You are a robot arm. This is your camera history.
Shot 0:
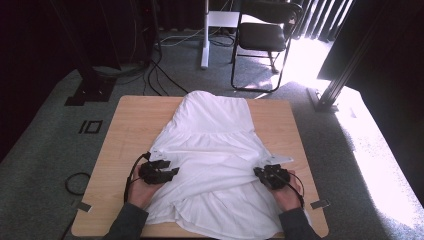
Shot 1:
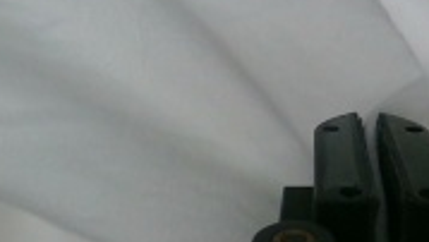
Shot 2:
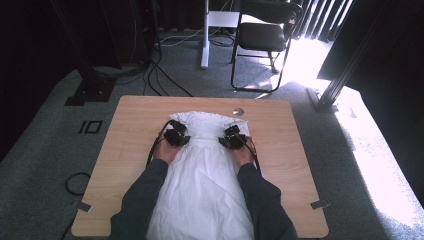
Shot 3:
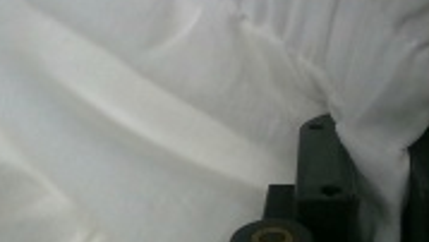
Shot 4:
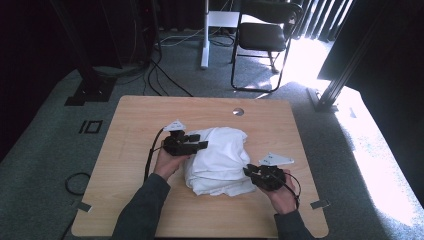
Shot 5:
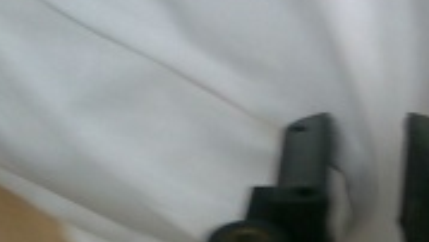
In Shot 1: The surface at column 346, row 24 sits 17.4 cm from the camera.
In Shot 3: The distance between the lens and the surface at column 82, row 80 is 15.2 cm.
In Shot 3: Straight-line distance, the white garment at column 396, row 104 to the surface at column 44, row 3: 11.5 cm.
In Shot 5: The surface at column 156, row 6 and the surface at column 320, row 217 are 10.8 cm apart.
